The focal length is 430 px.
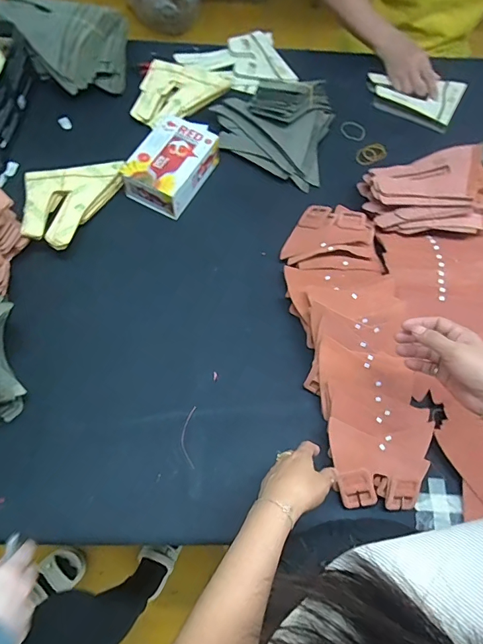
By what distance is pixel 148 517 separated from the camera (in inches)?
23.25

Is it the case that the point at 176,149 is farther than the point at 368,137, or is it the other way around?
the point at 368,137

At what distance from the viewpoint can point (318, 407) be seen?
0.65 metres

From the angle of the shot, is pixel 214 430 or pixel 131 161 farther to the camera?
pixel 131 161

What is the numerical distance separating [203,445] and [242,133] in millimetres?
569

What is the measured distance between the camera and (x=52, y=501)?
0.59 metres

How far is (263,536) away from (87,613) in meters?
0.60

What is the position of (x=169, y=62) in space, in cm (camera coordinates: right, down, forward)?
(-14.6, -52.7, 86.9)

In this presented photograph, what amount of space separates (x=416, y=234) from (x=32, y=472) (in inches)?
27.57

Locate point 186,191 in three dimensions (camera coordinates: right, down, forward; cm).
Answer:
(-9.4, -22.4, 73.5)

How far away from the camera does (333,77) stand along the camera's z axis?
87.0cm

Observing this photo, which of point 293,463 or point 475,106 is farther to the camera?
point 475,106

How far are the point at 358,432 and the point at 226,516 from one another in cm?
21.5

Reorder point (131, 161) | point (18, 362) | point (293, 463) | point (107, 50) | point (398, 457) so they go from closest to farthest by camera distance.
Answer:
point (293, 463) < point (398, 457) < point (18, 362) < point (131, 161) < point (107, 50)

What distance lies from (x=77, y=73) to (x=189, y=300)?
1.603 ft

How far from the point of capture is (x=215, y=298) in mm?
722

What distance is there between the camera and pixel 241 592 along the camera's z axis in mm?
361

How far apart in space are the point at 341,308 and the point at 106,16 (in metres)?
0.73

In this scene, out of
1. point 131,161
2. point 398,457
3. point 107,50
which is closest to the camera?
point 398,457

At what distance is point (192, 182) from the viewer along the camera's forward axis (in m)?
0.75

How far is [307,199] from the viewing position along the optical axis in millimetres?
794

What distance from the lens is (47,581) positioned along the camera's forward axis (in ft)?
3.70

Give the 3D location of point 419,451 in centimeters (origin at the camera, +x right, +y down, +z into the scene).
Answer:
(24.7, 17.9, 59.3)
